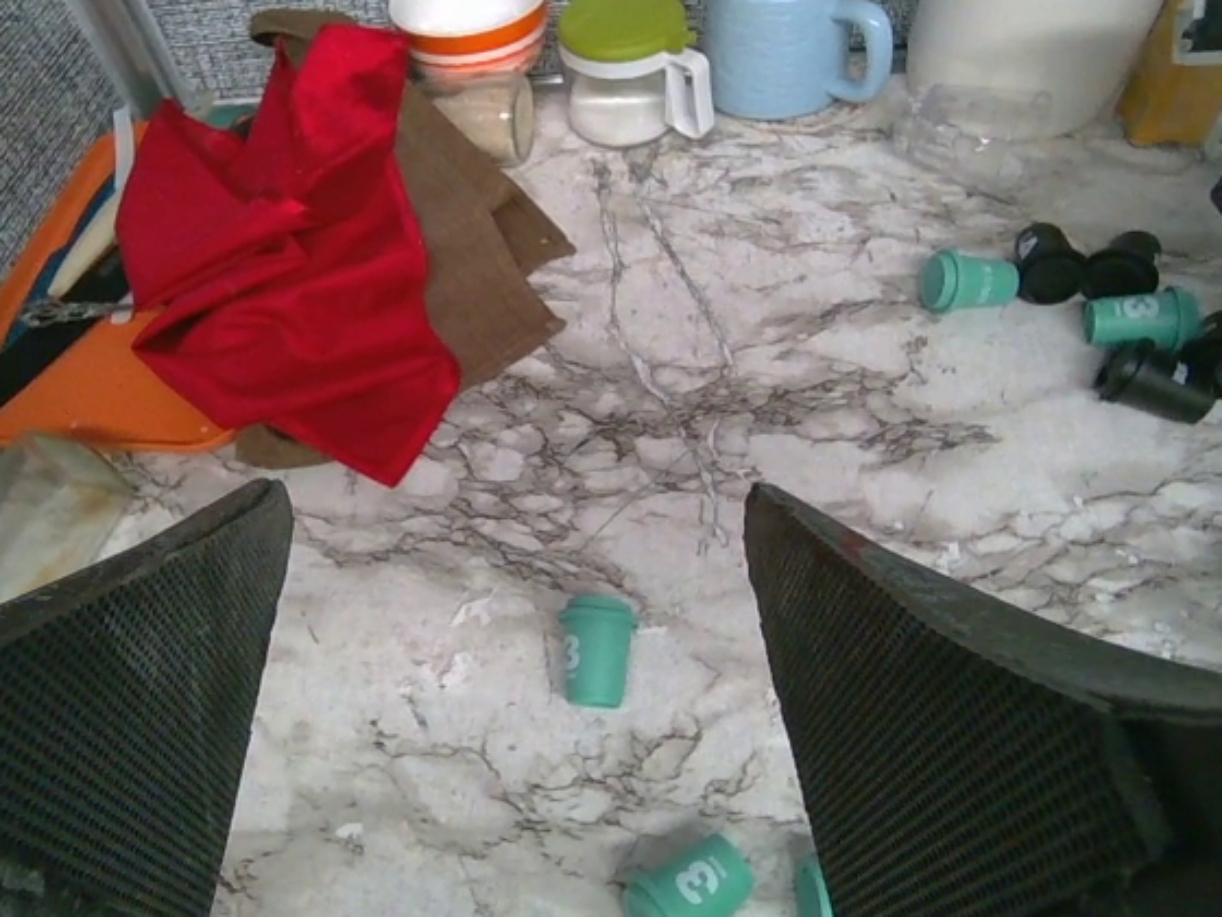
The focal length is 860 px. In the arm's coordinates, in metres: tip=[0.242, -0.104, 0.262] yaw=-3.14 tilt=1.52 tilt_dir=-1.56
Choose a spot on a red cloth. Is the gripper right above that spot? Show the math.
Red cloth: pixel (295, 241)
Spot straight below the gripper: (583, 809)
Offset right in the picture: about -0.157 m
Offset up in the picture: about 0.304 m
Picture right, in the arm's axes = (cos(yaw), sin(yaw)) = (cos(-3.14), sin(-3.14)) = (-1.000, -0.002)
Picture up, in the arm's axes = (-sin(yaw), cos(yaw)) = (0.002, -1.000)
Move = offset right * picture right + offset up * picture up = -0.157 * (-1.000, -0.002) + 0.304 * (0.002, -1.000) = (0.158, -0.304) m
New position = tip + move = (0.242, -0.104) + (0.158, -0.304) = (0.400, -0.408) m
Length of the move = sqrt(0.158^2 + (-0.304)^2) = 0.343 m
Lined up (within 0.02 m)? 0.343 >= 0.02, so no
